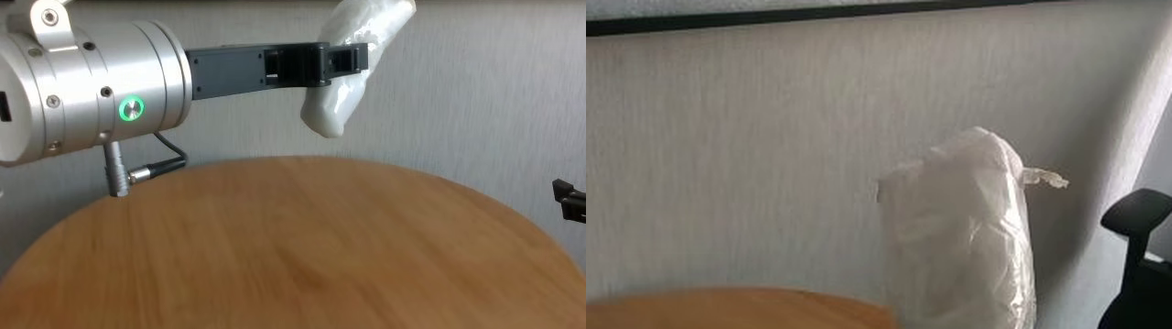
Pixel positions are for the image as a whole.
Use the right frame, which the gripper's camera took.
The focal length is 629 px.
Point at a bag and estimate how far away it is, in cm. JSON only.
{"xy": [958, 296], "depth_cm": 16.6}
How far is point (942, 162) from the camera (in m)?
0.18
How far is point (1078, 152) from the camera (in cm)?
117.5
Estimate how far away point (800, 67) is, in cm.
61.6
